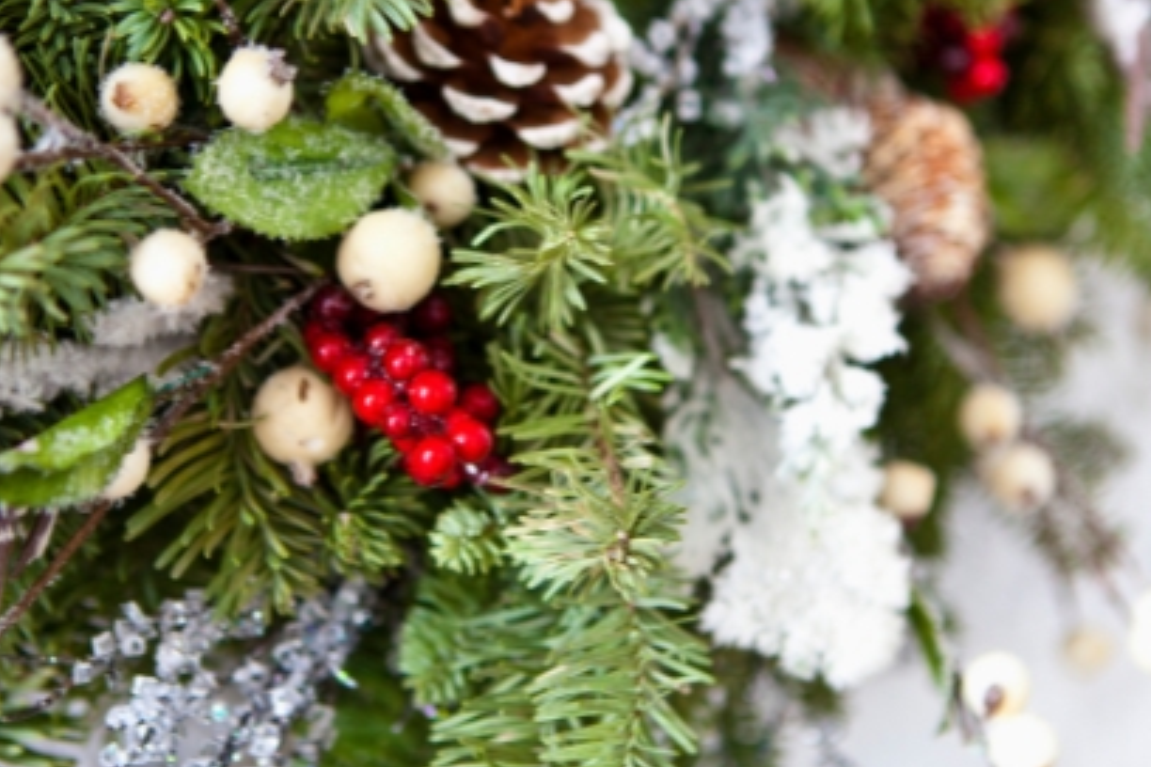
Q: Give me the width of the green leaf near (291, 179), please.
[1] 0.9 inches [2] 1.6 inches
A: [1]
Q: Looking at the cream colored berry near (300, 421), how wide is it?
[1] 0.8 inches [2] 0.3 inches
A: [1]
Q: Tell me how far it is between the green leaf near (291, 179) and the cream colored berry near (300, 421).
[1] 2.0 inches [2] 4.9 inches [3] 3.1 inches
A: [1]
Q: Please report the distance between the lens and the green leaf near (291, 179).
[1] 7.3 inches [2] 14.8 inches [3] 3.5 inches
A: [2]
